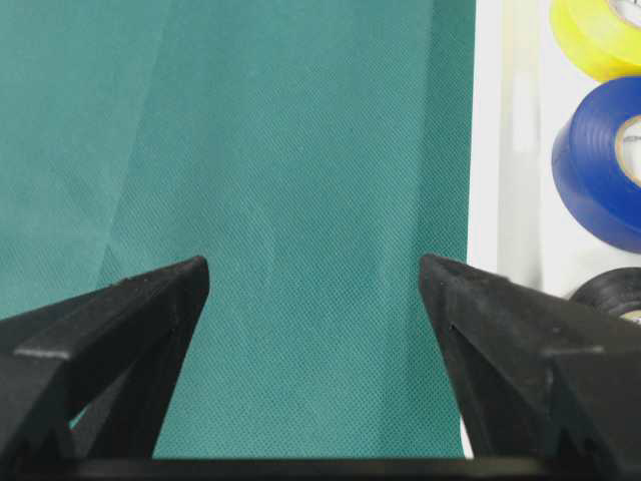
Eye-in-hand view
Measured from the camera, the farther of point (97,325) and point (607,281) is point (607,281).
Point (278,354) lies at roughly 24.7 cm from the camera.
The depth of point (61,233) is 25.8 cm.
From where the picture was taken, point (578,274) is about 26.3 cm away.
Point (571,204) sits 26.6 cm from the camera.
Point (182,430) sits 23.6 cm from the camera.
